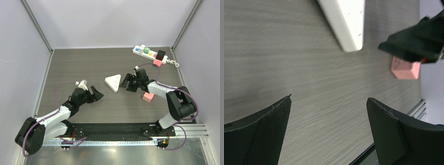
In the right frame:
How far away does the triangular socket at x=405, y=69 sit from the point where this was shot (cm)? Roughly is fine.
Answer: 38 cm.
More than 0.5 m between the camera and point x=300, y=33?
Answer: Nope.
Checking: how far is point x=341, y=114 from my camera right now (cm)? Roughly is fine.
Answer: 27 cm.
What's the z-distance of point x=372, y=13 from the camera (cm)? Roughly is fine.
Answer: 34 cm.
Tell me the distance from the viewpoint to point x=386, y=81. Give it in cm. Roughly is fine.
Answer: 40 cm.
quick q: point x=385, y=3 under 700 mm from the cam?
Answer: Yep.
